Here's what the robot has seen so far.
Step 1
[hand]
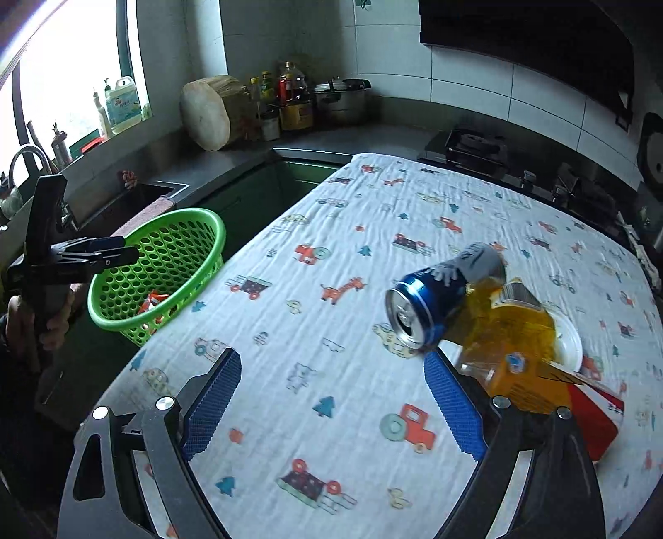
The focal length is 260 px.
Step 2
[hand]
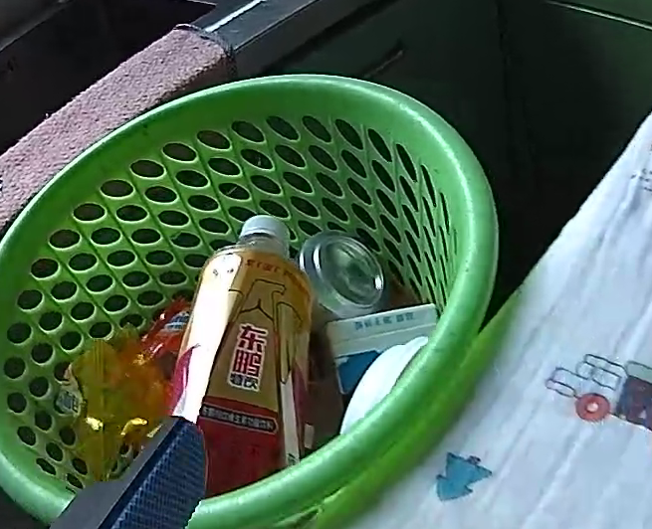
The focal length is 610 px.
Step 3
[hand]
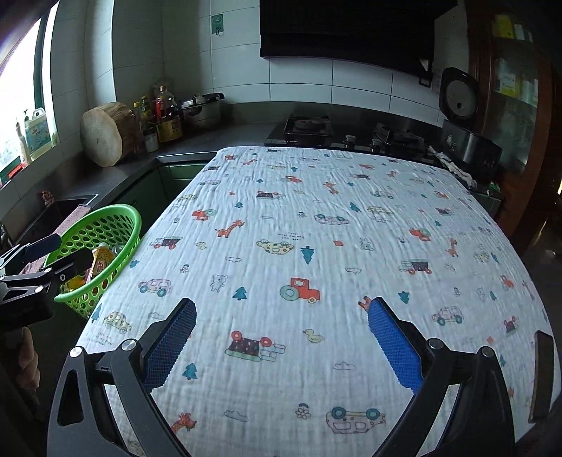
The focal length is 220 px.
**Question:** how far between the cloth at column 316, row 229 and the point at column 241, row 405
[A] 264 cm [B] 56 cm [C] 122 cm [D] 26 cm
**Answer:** [D]

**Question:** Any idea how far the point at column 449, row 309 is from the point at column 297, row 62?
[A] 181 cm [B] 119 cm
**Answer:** [B]

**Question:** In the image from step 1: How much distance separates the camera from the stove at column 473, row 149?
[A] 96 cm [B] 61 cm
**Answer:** [B]

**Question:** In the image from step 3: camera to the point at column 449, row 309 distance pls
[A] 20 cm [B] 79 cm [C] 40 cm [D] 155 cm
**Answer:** [A]

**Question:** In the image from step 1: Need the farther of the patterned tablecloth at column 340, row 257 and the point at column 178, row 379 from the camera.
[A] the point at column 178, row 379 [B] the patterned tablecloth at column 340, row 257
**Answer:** [B]

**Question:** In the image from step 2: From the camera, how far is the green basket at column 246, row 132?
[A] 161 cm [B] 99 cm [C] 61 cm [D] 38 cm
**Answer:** [D]

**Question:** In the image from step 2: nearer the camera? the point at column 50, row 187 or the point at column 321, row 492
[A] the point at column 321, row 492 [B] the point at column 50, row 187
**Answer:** [A]

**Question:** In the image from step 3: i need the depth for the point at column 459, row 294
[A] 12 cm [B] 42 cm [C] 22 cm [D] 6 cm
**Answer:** [C]

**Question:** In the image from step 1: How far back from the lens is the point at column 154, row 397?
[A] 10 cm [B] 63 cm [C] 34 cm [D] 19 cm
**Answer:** [D]

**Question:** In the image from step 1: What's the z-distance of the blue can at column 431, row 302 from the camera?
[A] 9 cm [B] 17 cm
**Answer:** [B]

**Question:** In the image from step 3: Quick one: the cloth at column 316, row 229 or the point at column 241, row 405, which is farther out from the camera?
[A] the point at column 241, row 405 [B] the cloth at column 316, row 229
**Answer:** [B]

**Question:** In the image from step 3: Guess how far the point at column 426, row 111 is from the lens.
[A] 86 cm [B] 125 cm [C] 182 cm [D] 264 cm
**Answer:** [A]

